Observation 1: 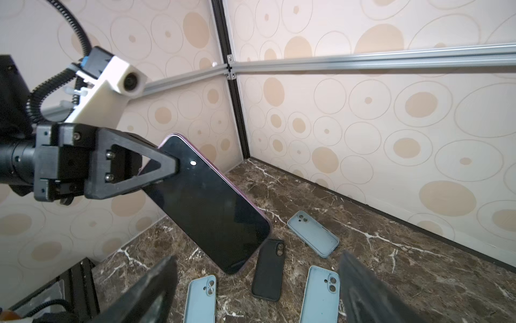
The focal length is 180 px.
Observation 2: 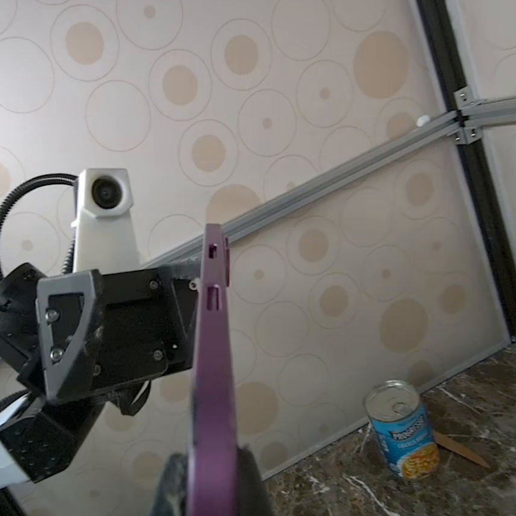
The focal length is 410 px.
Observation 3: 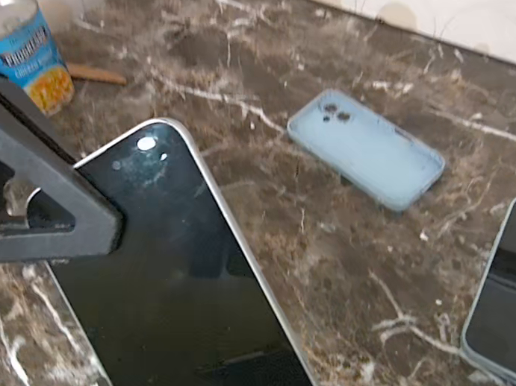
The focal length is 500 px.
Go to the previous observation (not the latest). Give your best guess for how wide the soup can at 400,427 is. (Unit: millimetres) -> Approximately 80 millimetres
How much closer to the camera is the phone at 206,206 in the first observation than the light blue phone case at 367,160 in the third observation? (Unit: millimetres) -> 295 millimetres
